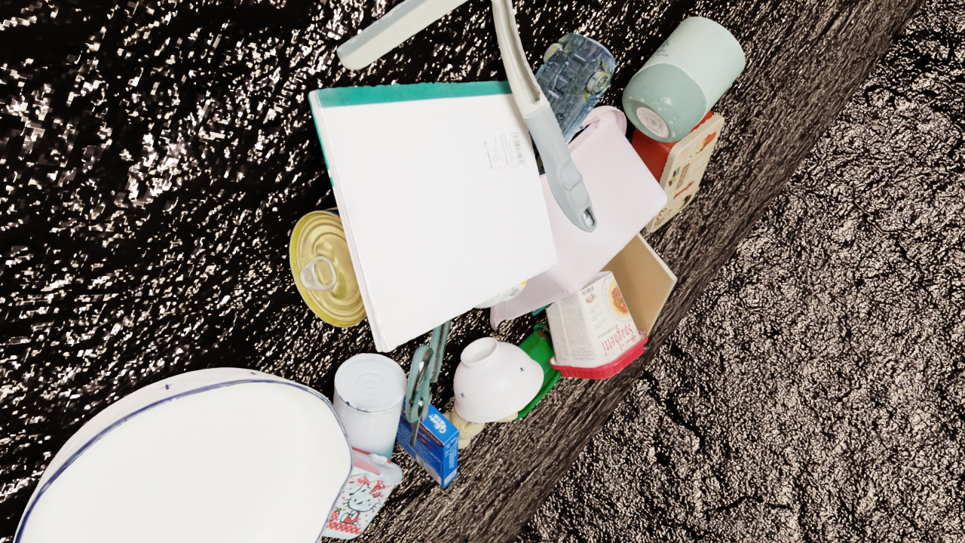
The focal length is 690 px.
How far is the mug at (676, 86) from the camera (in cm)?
72.8
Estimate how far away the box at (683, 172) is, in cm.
84.5
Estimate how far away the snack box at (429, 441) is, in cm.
80.1
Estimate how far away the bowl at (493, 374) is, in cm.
84.5
